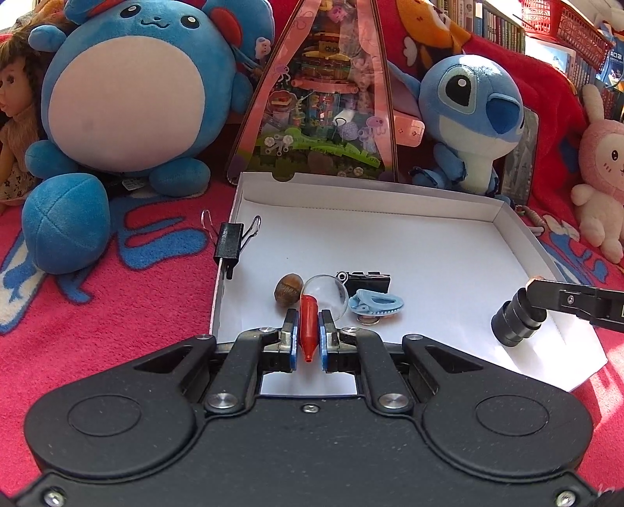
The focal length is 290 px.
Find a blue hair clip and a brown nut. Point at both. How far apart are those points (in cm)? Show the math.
Blue hair clip: at (376, 304), depth: about 18.1 cm
Brown nut: at (289, 293), depth: about 17.7 cm
Gap across the image: about 5.6 cm
Depth gap = 18.1 - 17.7 = 0.4 cm
Total distance = sqrt(gap across the image^2 + depth gap^2) = sqrt(5.6^2 + 0.4^2) = 5.6 cm
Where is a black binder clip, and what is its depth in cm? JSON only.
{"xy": [369, 281], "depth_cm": 19.1}
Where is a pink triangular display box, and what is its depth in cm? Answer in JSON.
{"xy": [320, 94], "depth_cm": 25.3}
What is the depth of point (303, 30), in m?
0.197
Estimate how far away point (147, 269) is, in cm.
18.8
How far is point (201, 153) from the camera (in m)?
0.280
